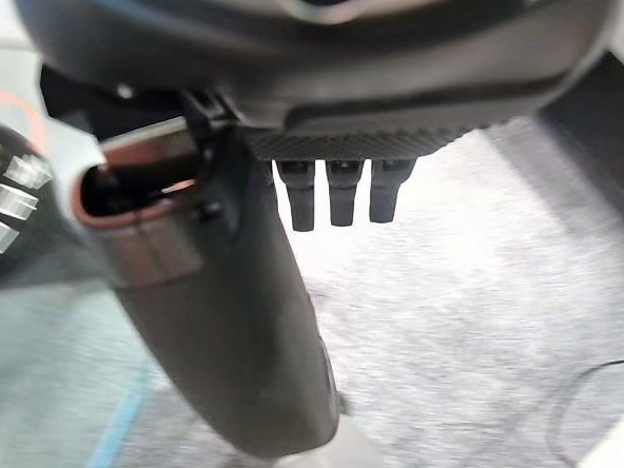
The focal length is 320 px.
Input: Let me know the depth of the point at (117, 156). Give it in m. Return JSON.
Output: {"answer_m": 0.059}
Input: How far is the point at (369, 369) away from the point at (117, 156) (m)? Return JSON.
Output: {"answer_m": 0.558}
Input: How far apart, point to point, are the point at (429, 133) and the point at (122, 303) (m)? Return JSON.
Output: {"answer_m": 0.072}
Input: Depth-wise, which is further back, the point at (478, 89) or the point at (417, 435)? Return JSON.
Output: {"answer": "point at (417, 435)"}
Input: The point at (369, 369) or the point at (122, 303): which one is farther away from the camera? Return JSON.
Output: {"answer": "point at (369, 369)"}
